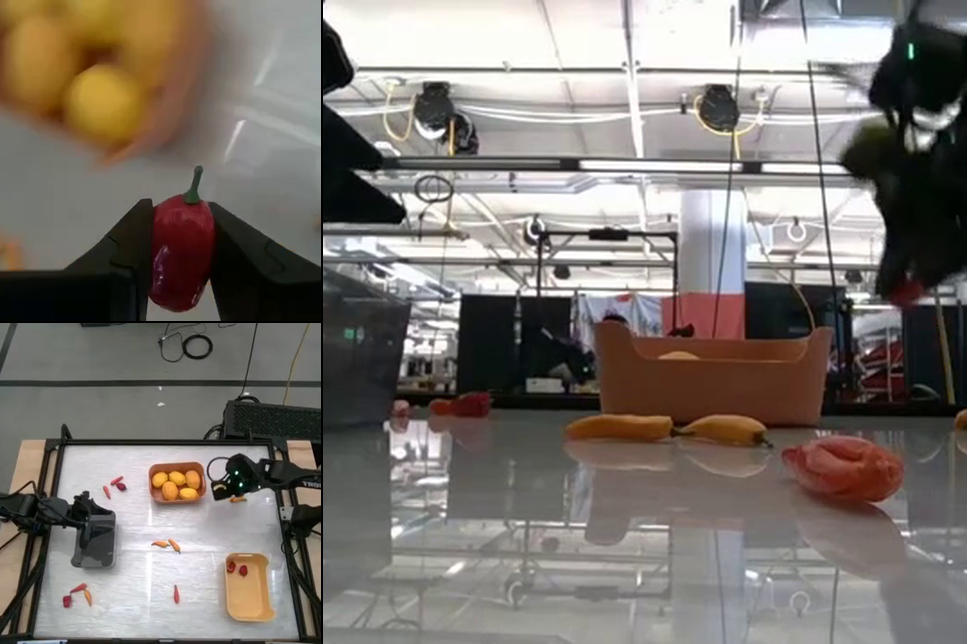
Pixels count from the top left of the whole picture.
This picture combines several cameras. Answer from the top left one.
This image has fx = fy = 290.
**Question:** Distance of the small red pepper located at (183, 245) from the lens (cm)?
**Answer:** about 8.3 cm

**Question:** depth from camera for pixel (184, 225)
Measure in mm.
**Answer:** about 83 mm

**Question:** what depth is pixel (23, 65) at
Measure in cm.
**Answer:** about 21.5 cm

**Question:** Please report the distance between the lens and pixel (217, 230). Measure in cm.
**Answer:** about 8.6 cm

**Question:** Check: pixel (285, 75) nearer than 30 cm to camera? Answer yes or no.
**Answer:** yes

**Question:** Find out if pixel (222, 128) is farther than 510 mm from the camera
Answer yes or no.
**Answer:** no

